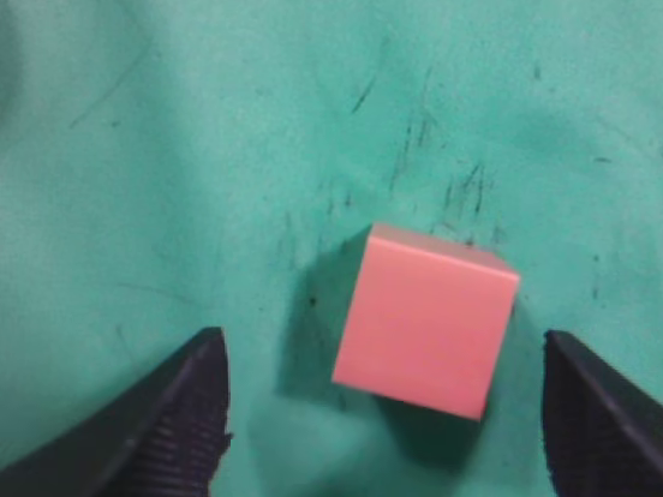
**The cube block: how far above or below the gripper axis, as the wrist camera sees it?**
3 mm up.

